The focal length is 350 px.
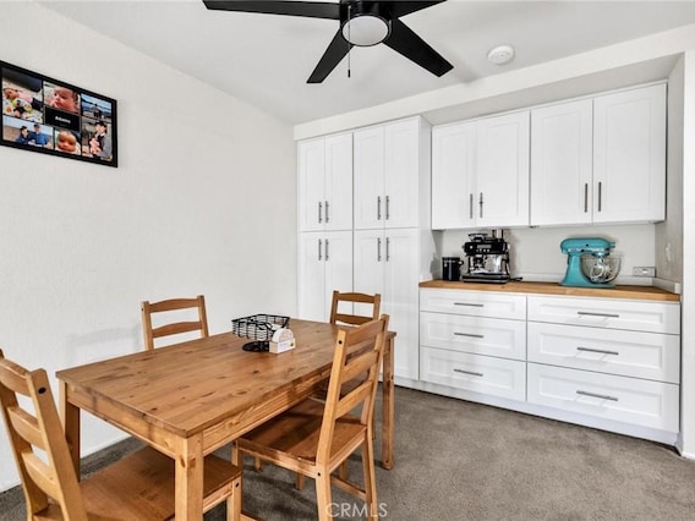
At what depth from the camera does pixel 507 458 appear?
210 cm

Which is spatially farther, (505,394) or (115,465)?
(505,394)

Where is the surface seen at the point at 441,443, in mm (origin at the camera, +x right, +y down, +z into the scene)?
(604, 1178, 2252)

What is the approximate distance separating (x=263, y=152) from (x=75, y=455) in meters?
2.75

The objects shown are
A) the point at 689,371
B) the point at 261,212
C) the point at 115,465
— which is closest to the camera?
the point at 115,465

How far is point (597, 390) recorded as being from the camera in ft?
7.82

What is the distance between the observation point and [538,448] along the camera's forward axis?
2.20 m

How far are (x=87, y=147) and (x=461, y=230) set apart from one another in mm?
3029

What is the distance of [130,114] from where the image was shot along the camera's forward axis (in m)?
2.38

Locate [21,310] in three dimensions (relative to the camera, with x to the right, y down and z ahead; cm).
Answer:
(-175, 27, 190)

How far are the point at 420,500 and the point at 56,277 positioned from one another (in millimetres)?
2330

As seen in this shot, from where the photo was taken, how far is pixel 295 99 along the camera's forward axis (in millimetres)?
3140

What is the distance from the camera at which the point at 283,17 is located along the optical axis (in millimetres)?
2039

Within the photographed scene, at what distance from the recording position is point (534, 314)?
261 cm

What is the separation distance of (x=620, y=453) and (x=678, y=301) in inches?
39.4

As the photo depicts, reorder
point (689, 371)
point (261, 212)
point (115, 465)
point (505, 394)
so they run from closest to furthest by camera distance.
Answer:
1. point (115, 465)
2. point (689, 371)
3. point (505, 394)
4. point (261, 212)

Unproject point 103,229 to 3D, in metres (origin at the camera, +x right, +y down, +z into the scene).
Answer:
(-1.55, -0.20, 2.24)

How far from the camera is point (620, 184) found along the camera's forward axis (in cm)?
253

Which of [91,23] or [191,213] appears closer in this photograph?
[91,23]

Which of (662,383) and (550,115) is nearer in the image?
(662,383)

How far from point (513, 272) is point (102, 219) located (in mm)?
3281

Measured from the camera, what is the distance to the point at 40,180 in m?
1.97

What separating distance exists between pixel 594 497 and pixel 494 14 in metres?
2.64
